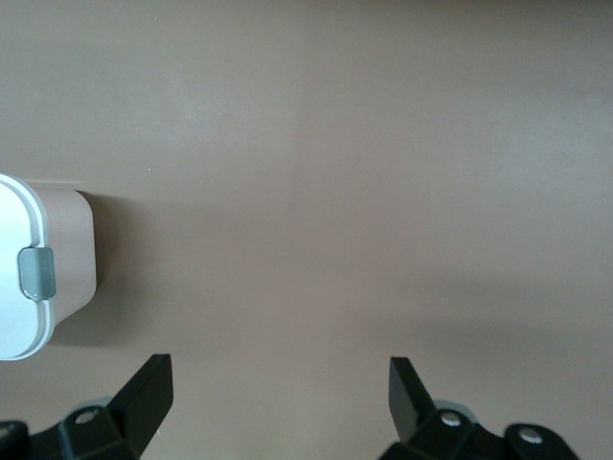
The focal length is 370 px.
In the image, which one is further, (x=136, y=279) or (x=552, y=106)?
(x=136, y=279)

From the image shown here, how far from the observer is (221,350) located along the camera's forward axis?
1.985 feet

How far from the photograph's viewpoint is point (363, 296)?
0.580 m

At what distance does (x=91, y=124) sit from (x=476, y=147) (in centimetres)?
58.5

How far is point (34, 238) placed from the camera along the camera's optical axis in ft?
1.351

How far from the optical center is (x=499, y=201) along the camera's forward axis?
550 mm

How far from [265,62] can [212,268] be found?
1.062 feet

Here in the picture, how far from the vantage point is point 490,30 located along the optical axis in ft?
1.707

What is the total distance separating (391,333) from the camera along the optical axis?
1.919 feet

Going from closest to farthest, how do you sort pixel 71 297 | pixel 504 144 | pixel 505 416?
1. pixel 71 297
2. pixel 504 144
3. pixel 505 416

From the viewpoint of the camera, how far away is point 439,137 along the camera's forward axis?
1.782 ft

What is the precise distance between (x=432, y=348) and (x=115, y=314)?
517 mm

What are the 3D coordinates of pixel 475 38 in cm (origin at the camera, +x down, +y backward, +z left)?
(-27.4, -52.3, -23.7)

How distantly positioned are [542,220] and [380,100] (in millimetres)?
301

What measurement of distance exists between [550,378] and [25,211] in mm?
759

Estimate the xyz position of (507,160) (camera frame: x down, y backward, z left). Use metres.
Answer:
(-0.104, -0.542, -0.292)

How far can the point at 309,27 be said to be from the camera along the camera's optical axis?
1.751 feet

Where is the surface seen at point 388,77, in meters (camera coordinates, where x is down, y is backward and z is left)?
(-0.224, -0.537, -0.115)

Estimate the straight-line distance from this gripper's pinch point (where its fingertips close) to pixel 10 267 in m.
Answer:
0.411

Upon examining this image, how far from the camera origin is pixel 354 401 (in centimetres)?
60.3

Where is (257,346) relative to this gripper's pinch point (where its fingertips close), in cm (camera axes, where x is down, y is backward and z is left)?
(12.7, -43.7, 7.3)

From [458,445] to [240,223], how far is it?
0.506 meters

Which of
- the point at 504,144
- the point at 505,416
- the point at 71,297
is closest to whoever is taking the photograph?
the point at 71,297

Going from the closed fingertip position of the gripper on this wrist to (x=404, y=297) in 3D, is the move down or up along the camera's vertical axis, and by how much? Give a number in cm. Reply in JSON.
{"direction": "down", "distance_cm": 4.3}

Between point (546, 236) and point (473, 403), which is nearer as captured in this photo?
point (546, 236)

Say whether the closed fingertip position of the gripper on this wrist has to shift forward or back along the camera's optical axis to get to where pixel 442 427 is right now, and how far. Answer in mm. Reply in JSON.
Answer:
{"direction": "back", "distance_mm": 61}
